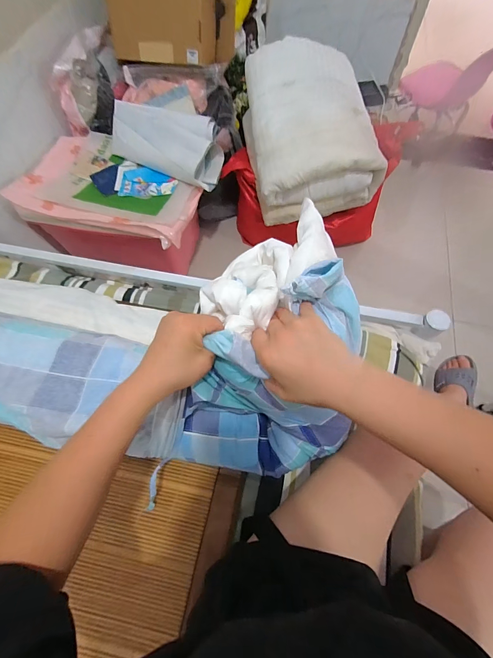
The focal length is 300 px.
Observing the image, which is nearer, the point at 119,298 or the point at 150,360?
the point at 150,360

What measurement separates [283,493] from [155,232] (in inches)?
30.35

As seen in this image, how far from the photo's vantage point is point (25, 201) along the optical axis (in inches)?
36.76

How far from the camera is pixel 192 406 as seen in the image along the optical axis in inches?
17.04

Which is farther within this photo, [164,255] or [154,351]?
[164,255]

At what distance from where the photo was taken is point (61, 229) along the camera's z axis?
113.2 cm

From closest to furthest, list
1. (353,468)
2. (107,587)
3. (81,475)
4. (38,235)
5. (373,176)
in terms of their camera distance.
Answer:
1. (81,475)
2. (353,468)
3. (107,587)
4. (373,176)
5. (38,235)

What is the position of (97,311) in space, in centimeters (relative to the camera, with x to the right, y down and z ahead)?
(-35.4, -4.2, 72.2)

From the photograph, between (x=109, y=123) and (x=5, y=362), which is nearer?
(x=5, y=362)

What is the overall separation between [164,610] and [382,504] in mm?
416

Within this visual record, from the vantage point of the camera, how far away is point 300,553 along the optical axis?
16.59 inches

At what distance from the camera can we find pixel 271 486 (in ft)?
1.900

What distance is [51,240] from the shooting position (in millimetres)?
1148

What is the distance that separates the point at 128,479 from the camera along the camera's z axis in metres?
0.587

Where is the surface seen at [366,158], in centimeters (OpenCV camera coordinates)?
(35.1, -50.0, 89.1)

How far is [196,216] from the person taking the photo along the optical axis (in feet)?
4.260

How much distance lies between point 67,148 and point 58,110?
17.5cm

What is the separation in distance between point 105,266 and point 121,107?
667 millimetres

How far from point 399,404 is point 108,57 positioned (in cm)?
153.1

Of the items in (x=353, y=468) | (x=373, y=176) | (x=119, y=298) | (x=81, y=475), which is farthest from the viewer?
(x=373, y=176)

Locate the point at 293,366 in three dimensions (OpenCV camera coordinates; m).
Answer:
(0.045, 0.037, 0.296)

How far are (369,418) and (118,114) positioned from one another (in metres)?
1.261

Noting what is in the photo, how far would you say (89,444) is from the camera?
0.957 feet
